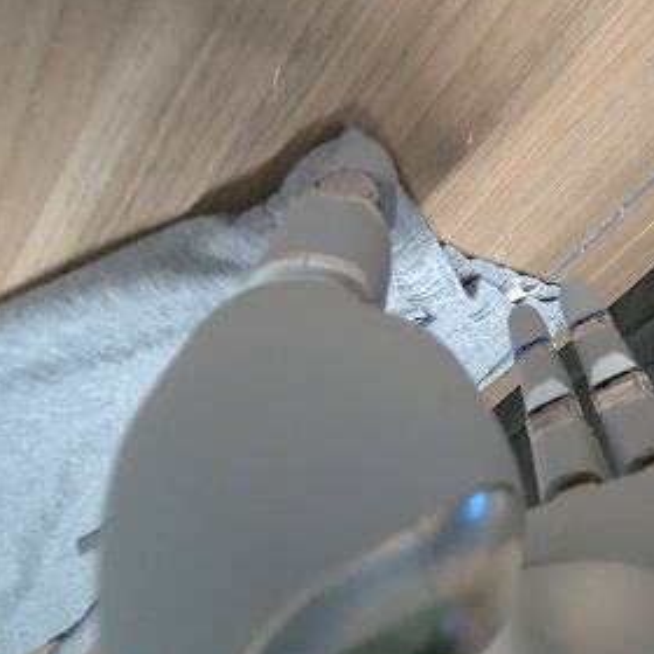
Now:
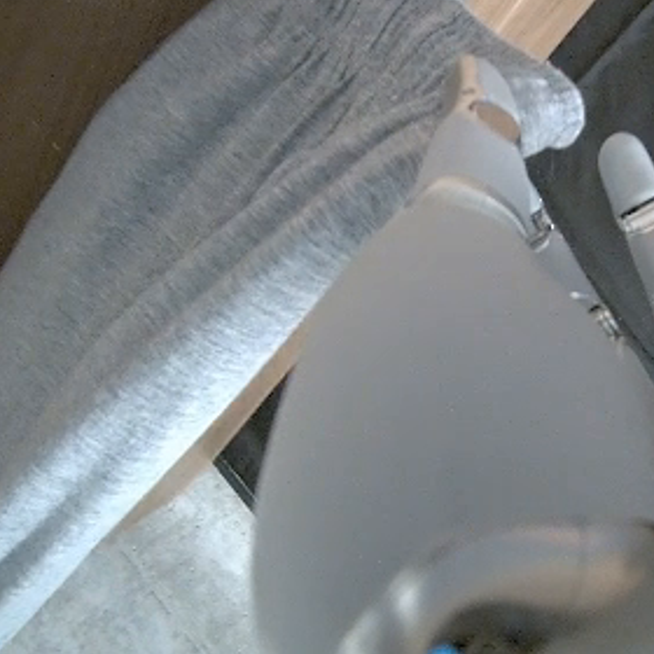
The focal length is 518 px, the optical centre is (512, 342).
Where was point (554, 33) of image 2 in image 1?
out of view
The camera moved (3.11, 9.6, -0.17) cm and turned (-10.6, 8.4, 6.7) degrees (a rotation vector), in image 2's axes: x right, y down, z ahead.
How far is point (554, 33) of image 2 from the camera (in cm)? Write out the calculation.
In image 1: out of view, so can't triangulate
Depth ~ 61.0 cm
